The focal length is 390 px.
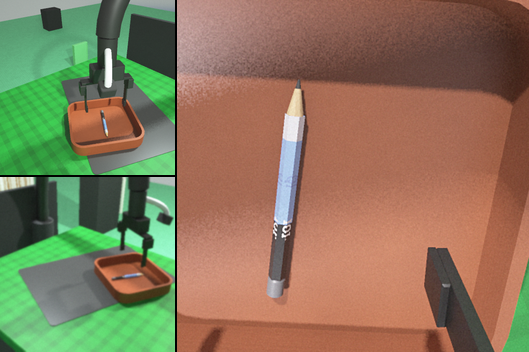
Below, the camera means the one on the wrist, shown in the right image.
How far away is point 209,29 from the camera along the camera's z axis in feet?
0.487

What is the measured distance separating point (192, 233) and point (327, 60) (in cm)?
9.9

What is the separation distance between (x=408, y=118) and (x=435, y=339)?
111 mm

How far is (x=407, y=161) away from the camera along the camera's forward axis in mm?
170

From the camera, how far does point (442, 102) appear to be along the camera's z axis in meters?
0.162

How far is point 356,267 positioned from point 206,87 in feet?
0.341

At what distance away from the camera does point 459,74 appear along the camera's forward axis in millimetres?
158

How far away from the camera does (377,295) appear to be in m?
0.192

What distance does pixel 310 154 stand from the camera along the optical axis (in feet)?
0.547

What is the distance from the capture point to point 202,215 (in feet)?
0.572

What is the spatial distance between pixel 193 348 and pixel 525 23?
192 mm

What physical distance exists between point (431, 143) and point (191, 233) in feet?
0.377

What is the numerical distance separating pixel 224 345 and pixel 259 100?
0.378 ft

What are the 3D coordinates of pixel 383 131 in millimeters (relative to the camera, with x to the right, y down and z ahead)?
(13, -19, 165)

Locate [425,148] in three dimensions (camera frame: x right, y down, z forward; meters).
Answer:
(0.031, -0.012, 0.168)

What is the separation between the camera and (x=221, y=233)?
17.8 cm

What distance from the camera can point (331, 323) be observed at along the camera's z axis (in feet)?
0.646

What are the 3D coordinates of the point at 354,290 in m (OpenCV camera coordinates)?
(0.001, 0.055, 0.191)
